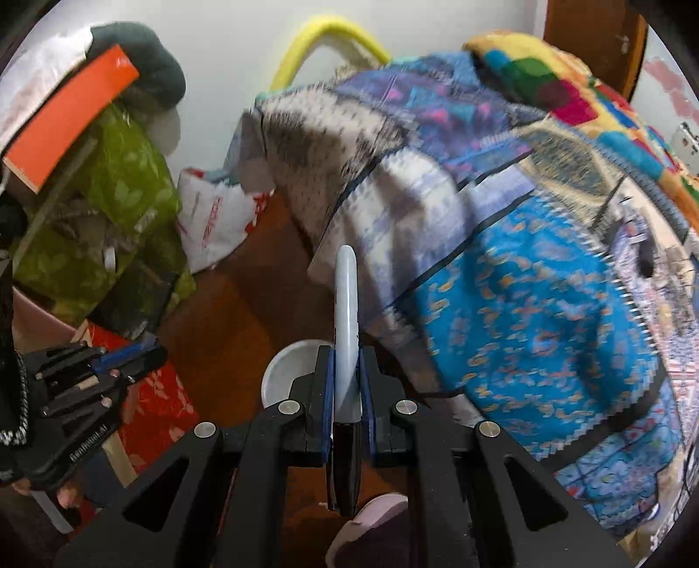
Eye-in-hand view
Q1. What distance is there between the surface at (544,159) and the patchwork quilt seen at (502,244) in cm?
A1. approximately 18.9 centimeters

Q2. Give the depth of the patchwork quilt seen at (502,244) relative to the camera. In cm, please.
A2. approximately 20.7 centimeters

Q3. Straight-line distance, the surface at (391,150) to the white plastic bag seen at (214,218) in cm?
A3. approximately 65.5 centimeters

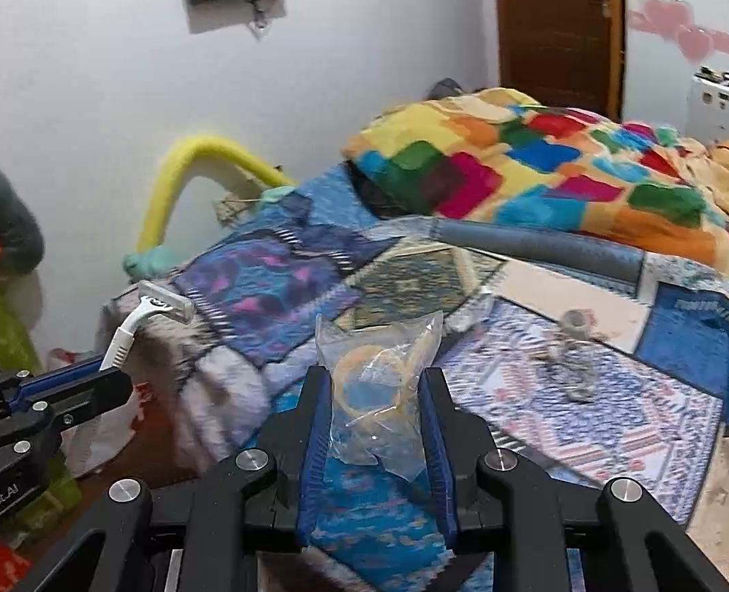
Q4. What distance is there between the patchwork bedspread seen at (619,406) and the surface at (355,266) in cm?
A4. approximately 41.3 centimeters

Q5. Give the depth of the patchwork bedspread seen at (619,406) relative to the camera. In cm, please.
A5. approximately 36.8 centimeters

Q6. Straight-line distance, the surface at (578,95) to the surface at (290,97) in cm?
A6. approximately 204.4 centimeters

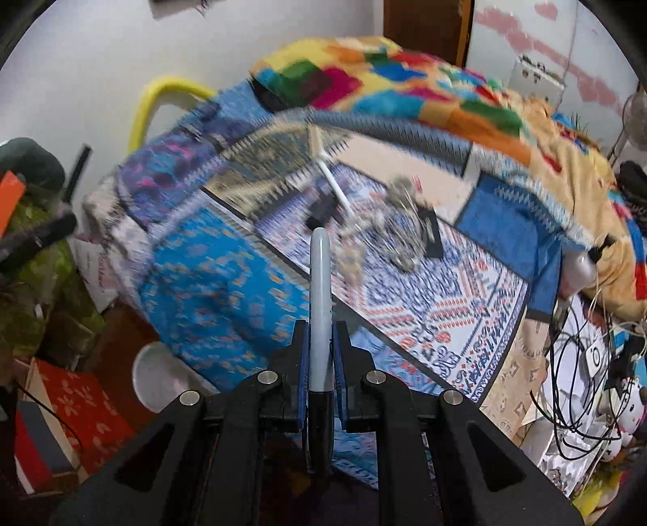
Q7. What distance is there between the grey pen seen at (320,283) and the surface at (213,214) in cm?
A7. approximately 27.0 centimeters

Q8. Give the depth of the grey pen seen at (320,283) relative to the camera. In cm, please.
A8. approximately 12.3 centimeters

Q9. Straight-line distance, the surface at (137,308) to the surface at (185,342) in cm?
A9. approximately 15.9 centimeters

